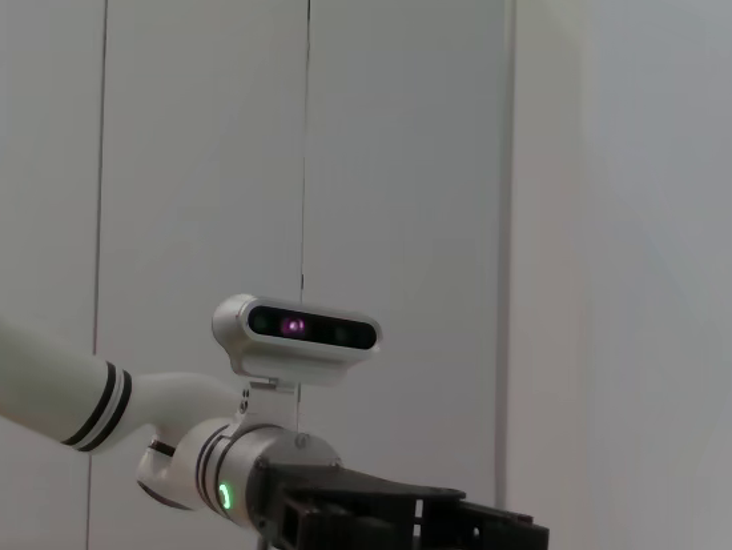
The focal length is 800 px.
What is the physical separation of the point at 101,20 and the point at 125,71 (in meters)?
0.10

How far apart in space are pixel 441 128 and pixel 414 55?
0.482ft

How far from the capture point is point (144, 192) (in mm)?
1519

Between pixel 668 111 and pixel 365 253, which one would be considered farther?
pixel 365 253

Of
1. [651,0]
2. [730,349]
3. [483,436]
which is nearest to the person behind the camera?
[730,349]

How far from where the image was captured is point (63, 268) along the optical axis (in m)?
1.51

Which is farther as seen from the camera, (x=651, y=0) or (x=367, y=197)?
(x=367, y=197)

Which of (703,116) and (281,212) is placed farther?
(281,212)

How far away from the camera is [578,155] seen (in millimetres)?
1161

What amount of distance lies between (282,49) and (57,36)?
411 millimetres

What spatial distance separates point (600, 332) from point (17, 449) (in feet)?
3.56

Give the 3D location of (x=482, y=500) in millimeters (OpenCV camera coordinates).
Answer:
(215, 415, 1476)

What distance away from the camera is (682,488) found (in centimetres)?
81.2

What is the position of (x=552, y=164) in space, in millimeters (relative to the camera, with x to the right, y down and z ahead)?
(295, -175, 1266)

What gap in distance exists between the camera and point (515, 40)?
4.919ft

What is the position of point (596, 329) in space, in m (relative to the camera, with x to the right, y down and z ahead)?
(0.299, 0.071, 1.033)

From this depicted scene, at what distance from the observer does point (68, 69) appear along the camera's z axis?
1528mm

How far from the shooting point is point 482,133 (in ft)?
4.99

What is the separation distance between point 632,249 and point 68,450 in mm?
1097

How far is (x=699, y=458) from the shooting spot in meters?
0.78

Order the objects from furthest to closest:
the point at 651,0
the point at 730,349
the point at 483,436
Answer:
the point at 483,436, the point at 651,0, the point at 730,349

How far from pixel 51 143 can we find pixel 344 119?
21.18 inches

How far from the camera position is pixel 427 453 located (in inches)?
58.62
